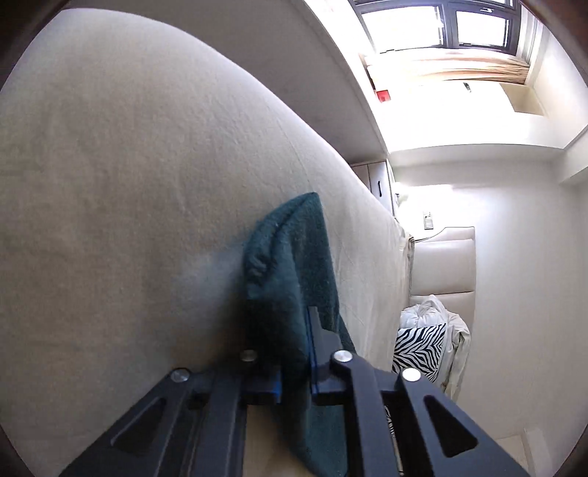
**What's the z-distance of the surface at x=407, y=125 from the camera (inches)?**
57.4 inches.

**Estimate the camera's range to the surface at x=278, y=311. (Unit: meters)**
0.085 meters.

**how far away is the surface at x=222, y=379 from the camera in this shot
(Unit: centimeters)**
6.7 centimeters.

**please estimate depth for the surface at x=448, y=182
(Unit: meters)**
1.583 meters.

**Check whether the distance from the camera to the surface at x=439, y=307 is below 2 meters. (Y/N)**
Y.

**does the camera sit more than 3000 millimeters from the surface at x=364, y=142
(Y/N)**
N.

